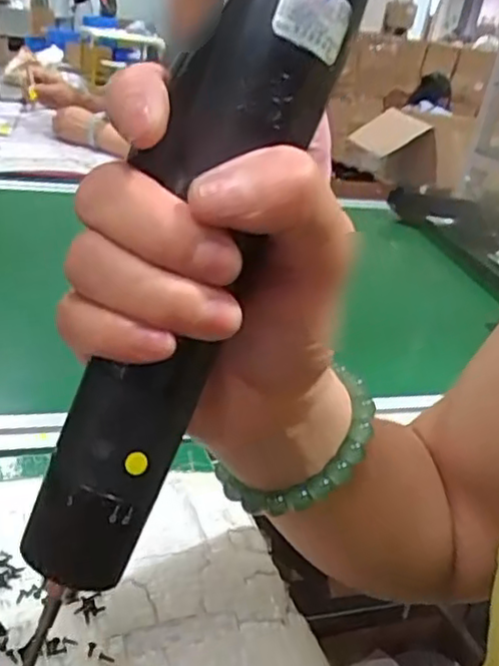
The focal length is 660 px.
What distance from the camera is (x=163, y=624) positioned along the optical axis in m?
0.306

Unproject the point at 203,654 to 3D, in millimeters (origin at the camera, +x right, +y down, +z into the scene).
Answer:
(-21, 146, 297)

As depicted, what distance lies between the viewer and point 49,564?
0.600ft

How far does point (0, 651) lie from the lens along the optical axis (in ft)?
0.910

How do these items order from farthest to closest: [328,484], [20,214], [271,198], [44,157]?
[44,157] > [20,214] > [328,484] > [271,198]

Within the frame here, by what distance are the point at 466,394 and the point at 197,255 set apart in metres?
0.192

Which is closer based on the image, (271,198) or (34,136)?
(271,198)

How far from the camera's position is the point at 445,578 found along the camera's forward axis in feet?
1.113

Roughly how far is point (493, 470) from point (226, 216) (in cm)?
18.4

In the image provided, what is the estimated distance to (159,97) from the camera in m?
0.167

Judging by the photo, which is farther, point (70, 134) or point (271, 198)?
point (70, 134)

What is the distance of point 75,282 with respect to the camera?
0.579ft

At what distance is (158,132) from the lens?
166 mm

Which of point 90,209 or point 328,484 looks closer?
point 90,209

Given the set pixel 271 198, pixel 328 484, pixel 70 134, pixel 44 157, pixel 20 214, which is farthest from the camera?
pixel 70 134

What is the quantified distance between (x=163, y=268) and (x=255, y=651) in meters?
0.216

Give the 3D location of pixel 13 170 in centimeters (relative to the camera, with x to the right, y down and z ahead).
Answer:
(-36.7, -25.3, 100.2)

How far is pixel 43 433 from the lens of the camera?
436mm

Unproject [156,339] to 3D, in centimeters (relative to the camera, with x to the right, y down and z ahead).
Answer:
(-2.5, 0.2, 17.1)

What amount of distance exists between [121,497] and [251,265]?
0.248 ft

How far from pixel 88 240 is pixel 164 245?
22 millimetres

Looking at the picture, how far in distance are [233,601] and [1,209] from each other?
2.275ft

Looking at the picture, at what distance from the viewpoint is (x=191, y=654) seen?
295 mm
